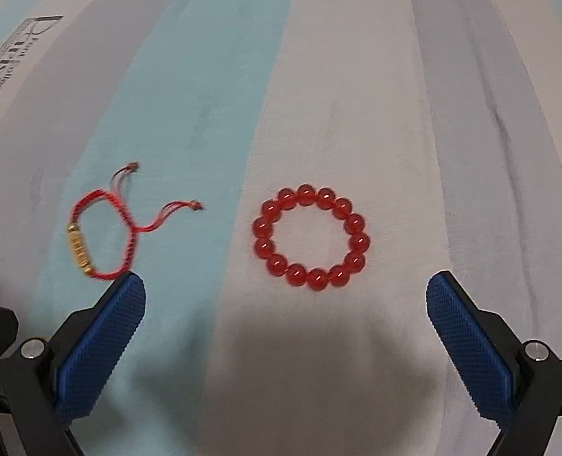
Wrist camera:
Between the spot at <217, 258> and the spot at <232, 412>, the one lying at greater depth is the spot at <217, 258>.
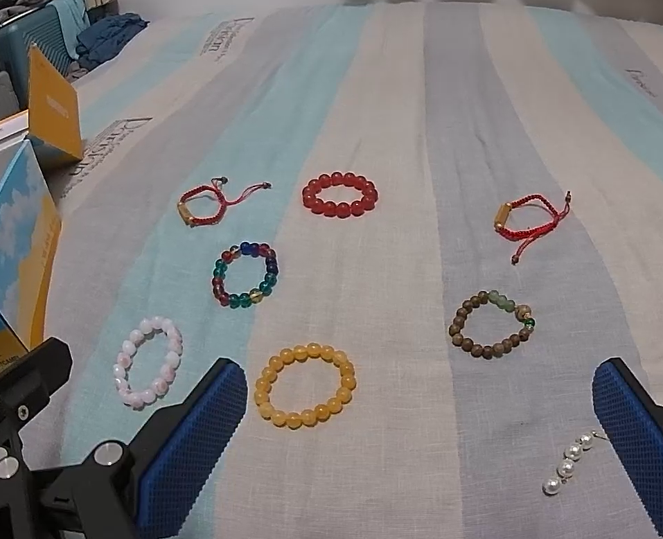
Between the spot at <305, 305> and the spot at <418, 389>, the one lying at greater depth is the spot at <305, 305>.
